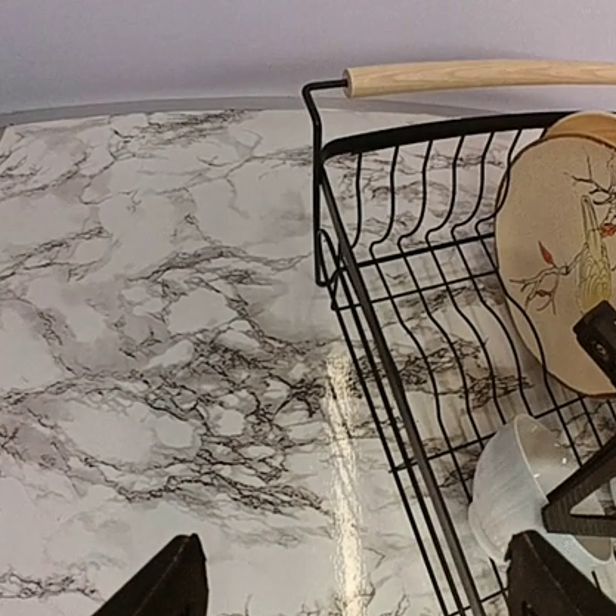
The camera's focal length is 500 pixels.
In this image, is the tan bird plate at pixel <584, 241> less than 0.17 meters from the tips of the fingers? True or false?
false
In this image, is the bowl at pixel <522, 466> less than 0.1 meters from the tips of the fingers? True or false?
false
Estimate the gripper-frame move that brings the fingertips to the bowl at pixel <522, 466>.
right by 0.096 meters / down by 0.106 meters / forward by 0.140 meters
